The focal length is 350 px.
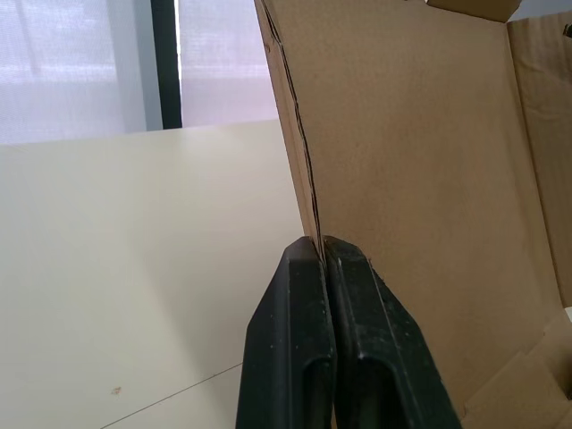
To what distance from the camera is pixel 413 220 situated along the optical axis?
13.6cm

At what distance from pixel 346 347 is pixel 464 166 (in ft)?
0.47

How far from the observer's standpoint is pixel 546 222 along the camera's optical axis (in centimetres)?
22.4

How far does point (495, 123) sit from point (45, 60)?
2.035 ft

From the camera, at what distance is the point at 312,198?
9.3 centimetres

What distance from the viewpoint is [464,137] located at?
0.17 m

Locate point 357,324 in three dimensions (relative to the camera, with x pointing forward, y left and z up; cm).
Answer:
(6.1, -1.2, -1.9)

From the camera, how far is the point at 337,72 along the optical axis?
120mm

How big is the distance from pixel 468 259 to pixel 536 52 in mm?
151

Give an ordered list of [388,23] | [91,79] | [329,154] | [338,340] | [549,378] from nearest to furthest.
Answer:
[338,340] → [329,154] → [388,23] → [549,378] → [91,79]

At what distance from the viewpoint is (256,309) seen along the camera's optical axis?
6.8cm

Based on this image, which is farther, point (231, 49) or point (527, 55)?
point (231, 49)

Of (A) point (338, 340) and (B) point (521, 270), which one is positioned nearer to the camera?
(A) point (338, 340)

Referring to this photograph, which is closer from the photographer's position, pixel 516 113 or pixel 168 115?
pixel 516 113

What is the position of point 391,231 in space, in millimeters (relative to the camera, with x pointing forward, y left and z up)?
(127, -38, -6)

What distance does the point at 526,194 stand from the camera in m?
0.21

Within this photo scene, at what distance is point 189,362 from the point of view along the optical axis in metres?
0.19

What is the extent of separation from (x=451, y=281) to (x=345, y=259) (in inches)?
3.64

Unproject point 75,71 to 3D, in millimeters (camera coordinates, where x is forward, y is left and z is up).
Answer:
(557, 341, 231)

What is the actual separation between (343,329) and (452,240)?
10.9 cm

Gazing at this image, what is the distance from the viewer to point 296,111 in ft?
0.31

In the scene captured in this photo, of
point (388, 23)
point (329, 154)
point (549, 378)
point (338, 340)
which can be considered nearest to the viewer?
point (338, 340)

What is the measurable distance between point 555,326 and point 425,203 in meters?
0.16
